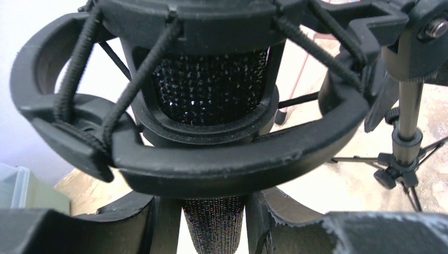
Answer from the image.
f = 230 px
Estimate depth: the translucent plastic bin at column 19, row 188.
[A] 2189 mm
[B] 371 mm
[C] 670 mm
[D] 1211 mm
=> [B]
